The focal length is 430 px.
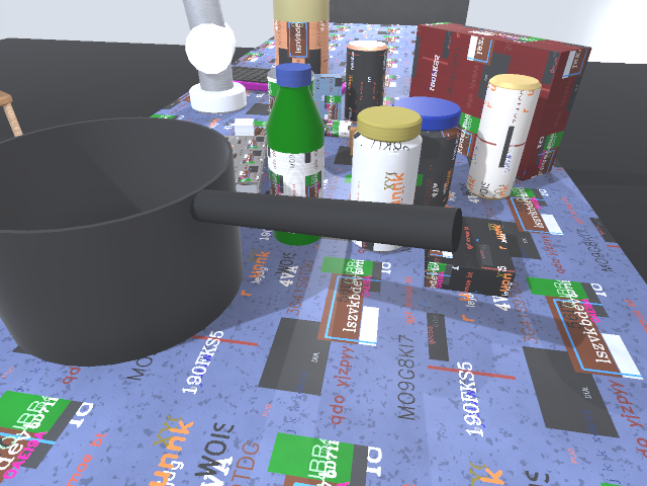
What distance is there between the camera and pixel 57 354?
11.85 inches

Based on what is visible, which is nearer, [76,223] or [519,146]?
[76,223]

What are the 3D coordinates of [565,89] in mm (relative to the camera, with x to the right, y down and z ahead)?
(286, -181, 509)

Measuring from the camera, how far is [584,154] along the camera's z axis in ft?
7.75

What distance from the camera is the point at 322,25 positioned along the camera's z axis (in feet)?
2.18

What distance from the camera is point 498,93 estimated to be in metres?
0.45

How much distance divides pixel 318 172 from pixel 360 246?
83 millimetres

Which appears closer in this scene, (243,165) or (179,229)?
(179,229)

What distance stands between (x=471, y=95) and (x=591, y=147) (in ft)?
7.58

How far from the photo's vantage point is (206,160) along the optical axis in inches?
15.80

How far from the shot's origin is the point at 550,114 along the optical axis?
1.698 feet

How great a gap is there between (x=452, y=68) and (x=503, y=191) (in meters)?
0.21

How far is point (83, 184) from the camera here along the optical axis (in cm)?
41.4

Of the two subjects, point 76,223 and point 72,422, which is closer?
point 72,422

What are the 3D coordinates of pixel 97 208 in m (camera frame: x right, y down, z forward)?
(-0.227, -0.035, 0.431)

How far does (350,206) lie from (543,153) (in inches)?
16.96

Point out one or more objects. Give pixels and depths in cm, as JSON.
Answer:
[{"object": "block", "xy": [244, 127], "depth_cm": 66.9}, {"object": "can", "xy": [364, 77], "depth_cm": 68.8}, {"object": "pot", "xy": [157, 252], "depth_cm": 27.5}]

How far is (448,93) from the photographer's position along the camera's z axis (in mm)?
620
